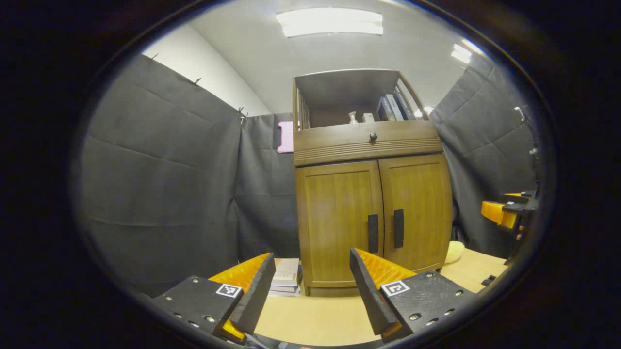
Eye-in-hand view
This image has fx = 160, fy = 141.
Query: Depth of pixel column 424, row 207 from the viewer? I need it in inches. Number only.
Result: 13.8
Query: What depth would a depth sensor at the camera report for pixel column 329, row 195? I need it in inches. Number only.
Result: 17.2
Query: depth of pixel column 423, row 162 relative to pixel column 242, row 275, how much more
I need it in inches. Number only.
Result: 10.8
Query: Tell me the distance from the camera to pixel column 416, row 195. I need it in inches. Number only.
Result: 14.3
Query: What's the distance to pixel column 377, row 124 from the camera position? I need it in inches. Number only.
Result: 17.2
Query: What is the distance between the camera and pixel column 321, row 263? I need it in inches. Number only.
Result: 16.1
